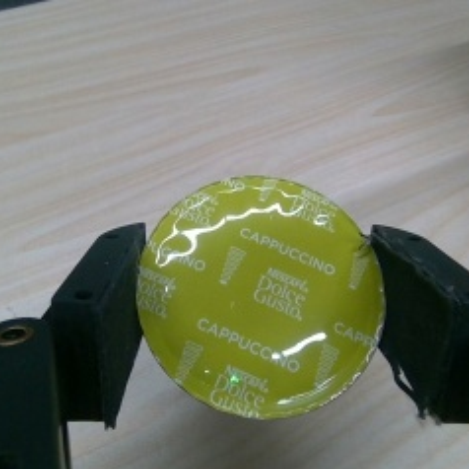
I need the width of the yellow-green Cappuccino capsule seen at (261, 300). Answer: approximately 4.6 cm
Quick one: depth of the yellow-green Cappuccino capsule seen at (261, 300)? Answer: approximately 7.7 cm
